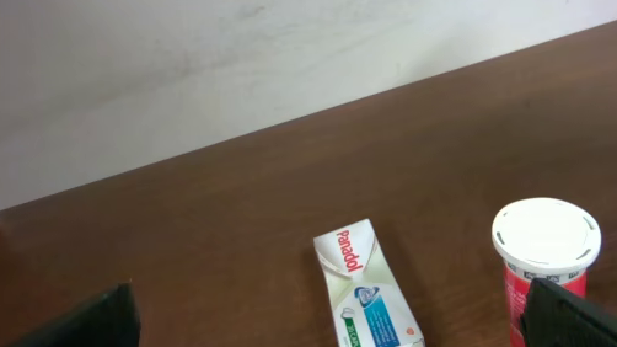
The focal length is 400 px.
Question: At what distance from the camera does the white Panadol box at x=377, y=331 appear?
Answer: 9.7 inches.

Question: How far forward of the tool tip is the white cap at x=545, y=229, along the tool axis?
Answer: 1.9 inches.

Question: Is the white cap at x=545, y=229 on the gripper's line, within 2 inches?
Answer: No.

Question: Tell me whether the white Panadol box is left or right of the end effector.
Answer: Right.

